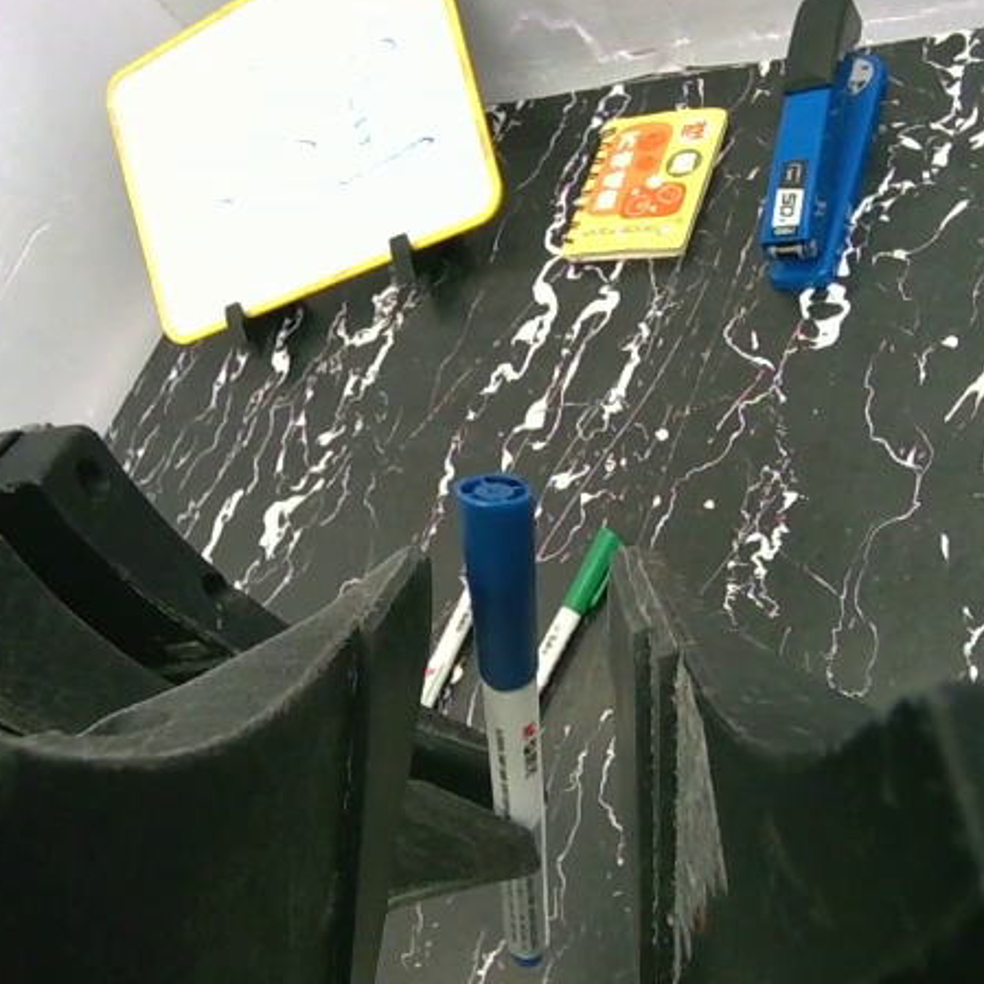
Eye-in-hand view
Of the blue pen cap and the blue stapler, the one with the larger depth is the blue stapler.
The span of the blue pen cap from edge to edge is 11mm.
